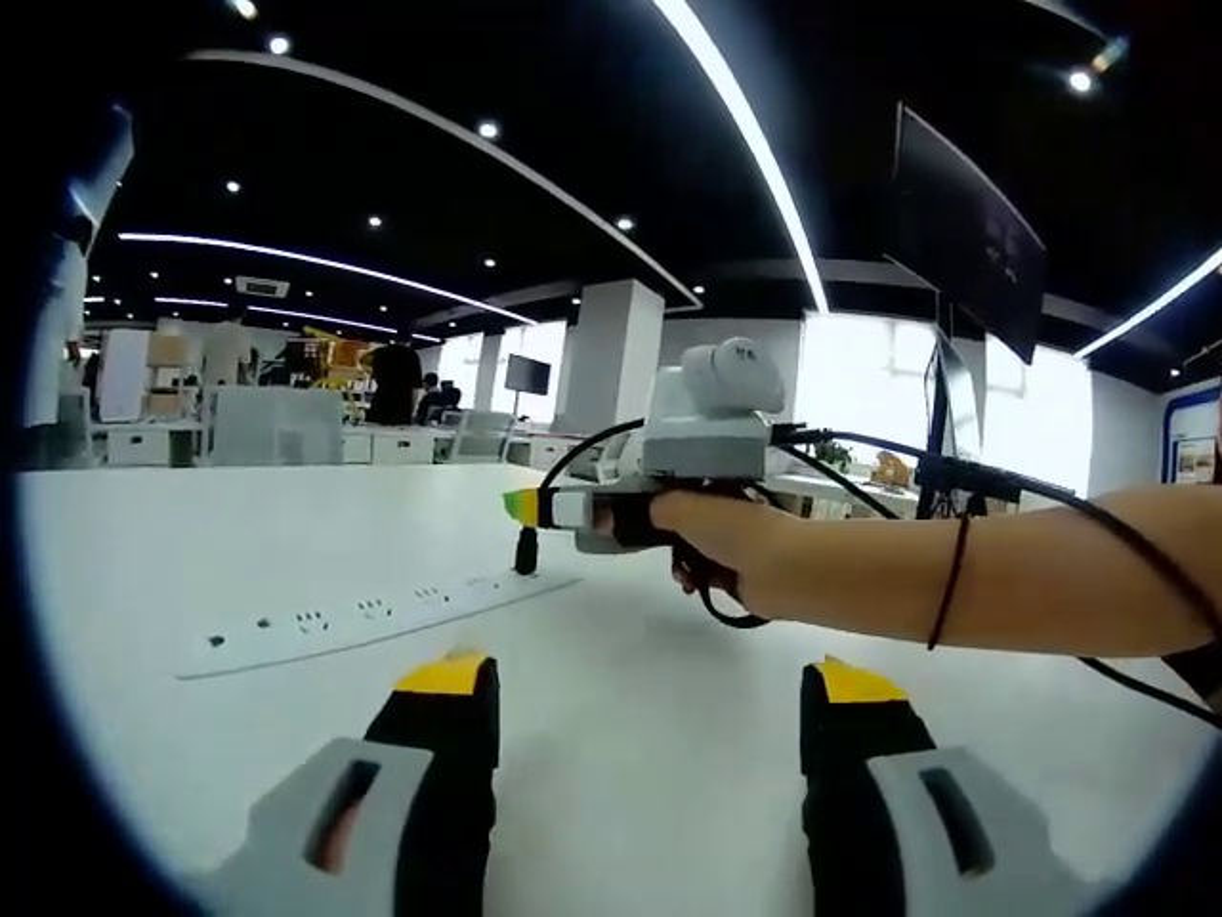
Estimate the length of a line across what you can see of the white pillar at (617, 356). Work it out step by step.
True span ≈ 99.3 cm
Opposite edges: (571, 352), (658, 361)
Span in pixels = sqrt((658 - 571)^2 + (361 - 352)^2) = 87 px
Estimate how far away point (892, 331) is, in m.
3.652
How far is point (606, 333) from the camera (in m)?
4.168
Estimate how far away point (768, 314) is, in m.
4.569
